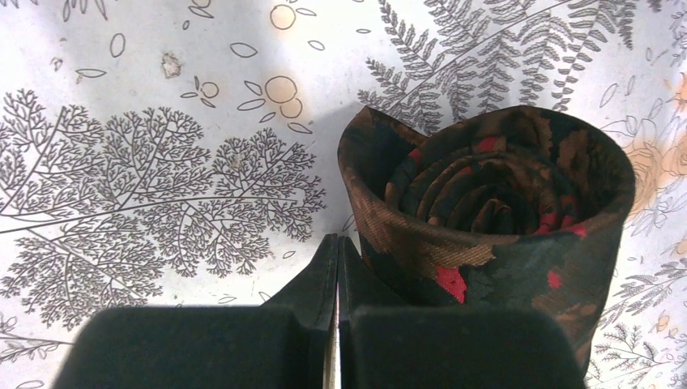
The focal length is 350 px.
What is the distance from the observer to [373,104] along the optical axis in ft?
0.451

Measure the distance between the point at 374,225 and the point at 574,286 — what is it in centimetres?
5.7

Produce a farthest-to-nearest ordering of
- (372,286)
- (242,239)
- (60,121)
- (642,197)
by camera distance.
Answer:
1. (642,197)
2. (242,239)
3. (60,121)
4. (372,286)

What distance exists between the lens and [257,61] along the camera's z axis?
0.399 feet

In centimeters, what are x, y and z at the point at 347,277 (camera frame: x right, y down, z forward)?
(0.1, 2.2, 9.7)

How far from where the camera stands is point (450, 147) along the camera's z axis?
0.444ft

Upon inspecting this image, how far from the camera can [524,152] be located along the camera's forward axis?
0.127 metres

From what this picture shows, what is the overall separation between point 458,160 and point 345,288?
71mm

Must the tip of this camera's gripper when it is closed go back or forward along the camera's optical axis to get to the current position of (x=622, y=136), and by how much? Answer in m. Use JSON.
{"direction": "forward", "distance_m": 0.029}

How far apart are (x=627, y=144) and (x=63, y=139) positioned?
25.0cm

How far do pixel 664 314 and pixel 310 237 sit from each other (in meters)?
0.264

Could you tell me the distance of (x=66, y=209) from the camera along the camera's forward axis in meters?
0.121

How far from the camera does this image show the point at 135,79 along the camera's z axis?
113 millimetres

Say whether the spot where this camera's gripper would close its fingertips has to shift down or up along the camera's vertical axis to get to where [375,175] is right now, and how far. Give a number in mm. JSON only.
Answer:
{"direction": "up", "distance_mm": 27}

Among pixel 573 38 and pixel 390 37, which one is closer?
pixel 390 37

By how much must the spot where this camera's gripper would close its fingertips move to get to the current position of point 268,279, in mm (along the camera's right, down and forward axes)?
(-31, 17, 1)

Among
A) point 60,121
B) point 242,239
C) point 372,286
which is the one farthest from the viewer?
point 242,239

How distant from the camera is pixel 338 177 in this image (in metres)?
0.144

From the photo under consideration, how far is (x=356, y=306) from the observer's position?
76 mm

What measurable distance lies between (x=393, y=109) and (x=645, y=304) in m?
0.231

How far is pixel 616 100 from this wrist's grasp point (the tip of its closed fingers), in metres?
0.152

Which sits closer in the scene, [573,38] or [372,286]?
[372,286]

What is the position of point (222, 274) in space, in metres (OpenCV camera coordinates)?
(-0.051, 0.032, 0.144)

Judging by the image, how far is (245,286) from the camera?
0.149 metres

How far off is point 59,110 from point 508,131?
0.511 ft

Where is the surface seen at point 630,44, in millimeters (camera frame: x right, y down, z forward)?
(133, -71, 161)
